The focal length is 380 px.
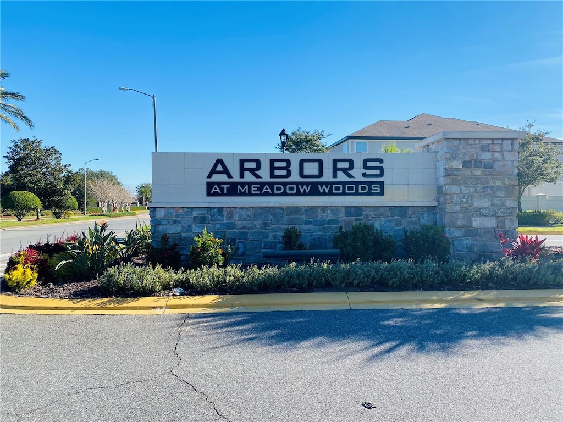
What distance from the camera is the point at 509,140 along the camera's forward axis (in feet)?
30.9

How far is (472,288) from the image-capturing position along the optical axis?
23.6ft

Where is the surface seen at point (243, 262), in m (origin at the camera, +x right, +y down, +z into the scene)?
(-0.95, 1.28, 9.45)

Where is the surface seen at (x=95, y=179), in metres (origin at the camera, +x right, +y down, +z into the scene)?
(-27.08, -4.52, 55.06)

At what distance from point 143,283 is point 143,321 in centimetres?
118

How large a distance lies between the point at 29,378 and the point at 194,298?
2.90 m

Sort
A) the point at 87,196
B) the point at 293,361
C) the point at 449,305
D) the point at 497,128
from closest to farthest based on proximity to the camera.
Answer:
the point at 293,361
the point at 449,305
the point at 497,128
the point at 87,196

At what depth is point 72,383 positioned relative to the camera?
12.4 ft

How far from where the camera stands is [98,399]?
11.4 feet

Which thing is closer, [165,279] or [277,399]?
[277,399]

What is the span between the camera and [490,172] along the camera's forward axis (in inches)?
370

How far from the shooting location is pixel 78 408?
10.9ft

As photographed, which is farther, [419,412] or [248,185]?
[248,185]

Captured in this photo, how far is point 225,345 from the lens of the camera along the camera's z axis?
15.5 ft

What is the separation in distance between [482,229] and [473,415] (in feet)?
23.9

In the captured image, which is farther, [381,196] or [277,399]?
[381,196]

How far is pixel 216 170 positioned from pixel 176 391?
6637 mm

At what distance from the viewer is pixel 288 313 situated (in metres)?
5.97

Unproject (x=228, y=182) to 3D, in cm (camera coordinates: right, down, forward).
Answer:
(-135, -72, 962)

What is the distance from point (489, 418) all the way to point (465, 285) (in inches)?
180

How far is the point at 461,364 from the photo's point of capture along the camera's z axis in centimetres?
412

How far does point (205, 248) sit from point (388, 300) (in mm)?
3883

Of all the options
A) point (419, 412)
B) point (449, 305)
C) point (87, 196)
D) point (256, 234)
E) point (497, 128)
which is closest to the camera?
point (419, 412)
